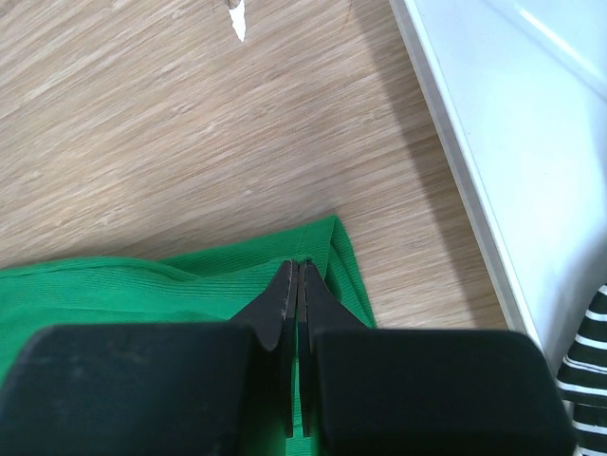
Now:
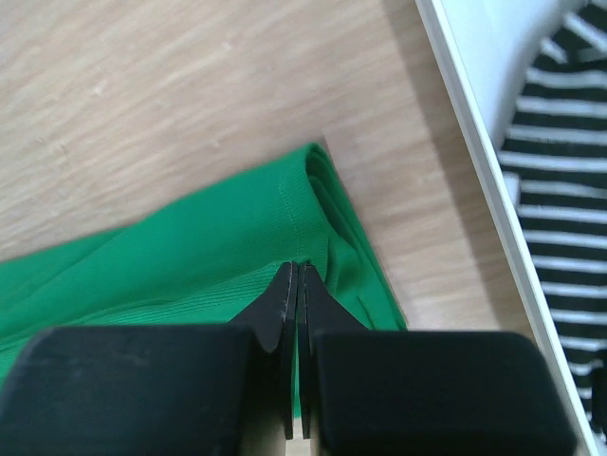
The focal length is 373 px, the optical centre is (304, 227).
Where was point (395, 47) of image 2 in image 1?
[430, 211]
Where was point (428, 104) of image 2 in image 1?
[463, 268]
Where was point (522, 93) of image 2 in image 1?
[583, 328]
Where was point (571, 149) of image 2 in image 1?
out of view
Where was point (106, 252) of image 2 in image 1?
hidden
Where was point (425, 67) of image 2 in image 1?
[460, 234]
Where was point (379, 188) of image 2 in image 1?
hidden
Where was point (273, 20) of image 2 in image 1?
[300, 172]
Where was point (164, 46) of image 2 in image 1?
[179, 184]
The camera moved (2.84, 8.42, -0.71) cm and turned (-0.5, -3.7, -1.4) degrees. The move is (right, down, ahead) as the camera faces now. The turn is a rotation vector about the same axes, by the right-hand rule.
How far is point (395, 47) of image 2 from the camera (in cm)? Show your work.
Match in image 1: (430, 211)
Lens distortion: small
Corrected for the turn = (430, 211) rotated by (0.5, 3.7, 1.4) degrees = (458, 211)
Shift in y = 211 - 47 = 164 px
Pixels from centre = 211 - 227 = -16 px
Depth = (focal length * move down - pixels from centre * move ahead) / shift = (373 * 8.42 - (-16) * (-0.71)) / 164 = (3140.66 - 11.36) / 164 = 3129.3 / 164 = 19.1 cm
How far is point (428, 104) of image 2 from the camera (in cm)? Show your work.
Match in image 1: (463, 268)
Lens distortion: small
Corrected for the turn = (463, 268) rotated by (0.5, 3.7, 1.4) degrees = (491, 270)
Shift in y = 270 - 104 = 166 px
Pixels from centre = 270 - 227 = 43 px
Depth = (focal length * move down - pixels from centre * move ahead) / shift = (373 * 8.42 - 43 * (-0.71)) / 166 = (3140.66 - (-30.53)) / 166 = 3171.19 / 166 = 19.1 cm
